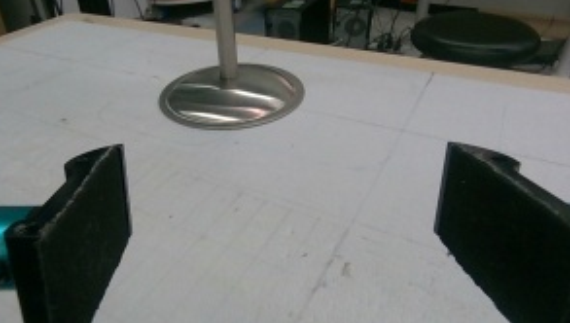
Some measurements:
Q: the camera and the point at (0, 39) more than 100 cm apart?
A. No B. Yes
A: A
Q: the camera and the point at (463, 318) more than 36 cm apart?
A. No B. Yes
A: A
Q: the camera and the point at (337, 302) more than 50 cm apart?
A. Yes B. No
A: B
